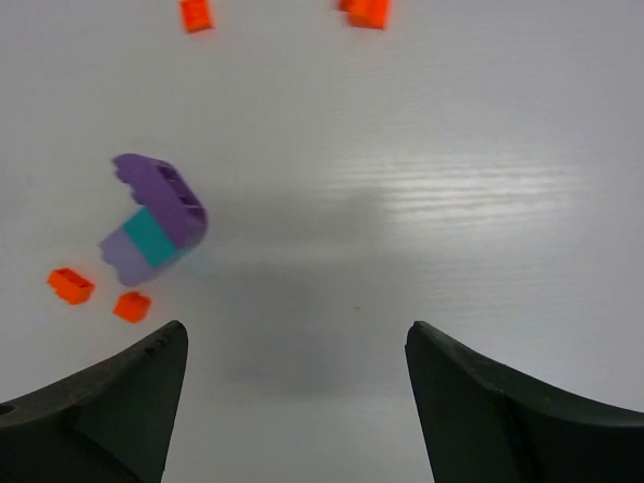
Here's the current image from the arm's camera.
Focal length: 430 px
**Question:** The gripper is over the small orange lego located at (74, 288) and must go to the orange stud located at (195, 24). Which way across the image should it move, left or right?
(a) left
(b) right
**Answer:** b

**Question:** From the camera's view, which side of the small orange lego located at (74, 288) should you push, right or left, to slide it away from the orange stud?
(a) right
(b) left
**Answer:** a

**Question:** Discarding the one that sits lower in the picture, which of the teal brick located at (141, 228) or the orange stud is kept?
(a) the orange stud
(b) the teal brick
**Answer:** a

